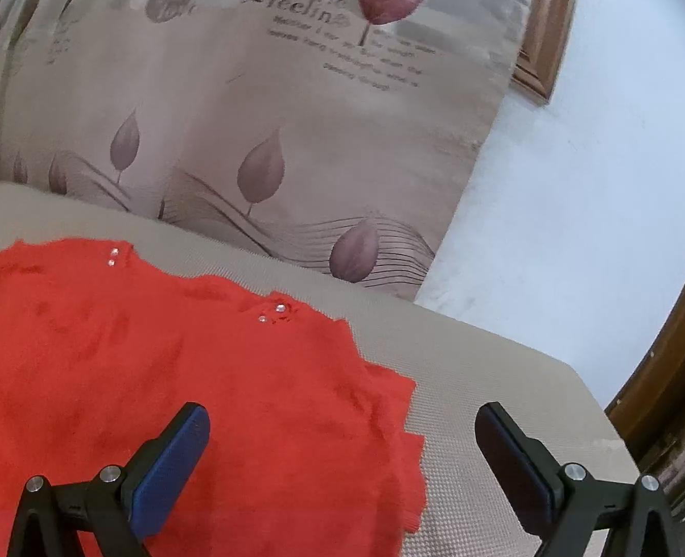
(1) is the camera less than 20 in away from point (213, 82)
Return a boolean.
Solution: true
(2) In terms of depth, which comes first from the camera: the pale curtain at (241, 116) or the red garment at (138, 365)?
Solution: the red garment
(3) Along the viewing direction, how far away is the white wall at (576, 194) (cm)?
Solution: 33.3 cm
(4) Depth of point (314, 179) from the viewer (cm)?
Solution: 34.5 cm
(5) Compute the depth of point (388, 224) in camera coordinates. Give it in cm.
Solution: 37.2 cm
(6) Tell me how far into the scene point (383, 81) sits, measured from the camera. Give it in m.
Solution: 0.299 m
